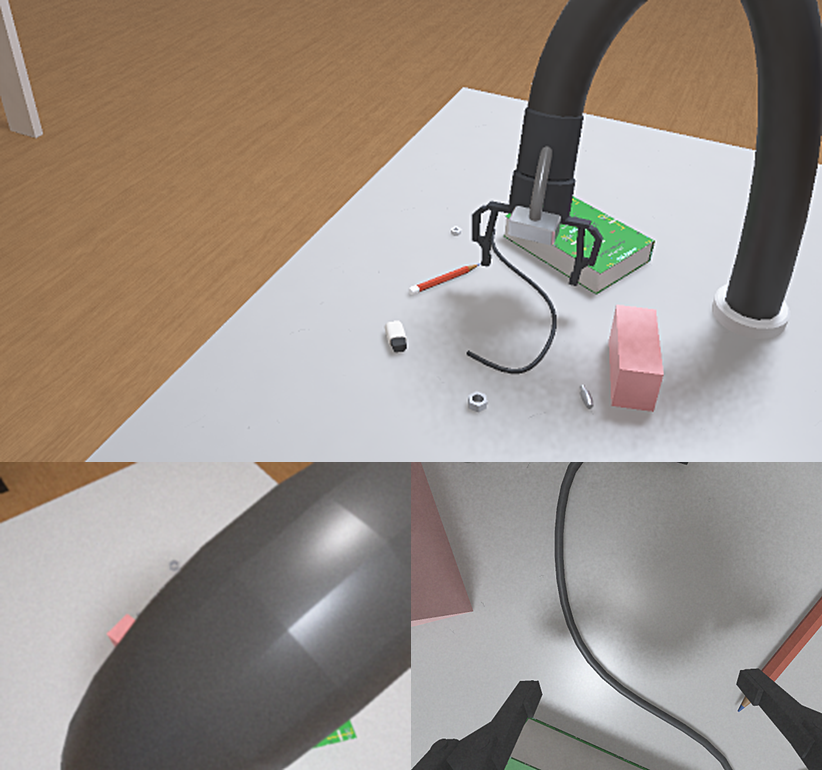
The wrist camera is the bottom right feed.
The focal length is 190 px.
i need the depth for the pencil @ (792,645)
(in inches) Somewhere near 5 inches.
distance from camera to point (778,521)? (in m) I'd say 0.13 meters.
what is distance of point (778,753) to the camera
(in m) Approximately 0.15 meters.
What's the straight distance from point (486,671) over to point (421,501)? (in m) About 0.12 meters apart.
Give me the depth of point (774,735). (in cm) Maybe 15 centimeters.
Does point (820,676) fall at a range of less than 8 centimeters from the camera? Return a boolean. false
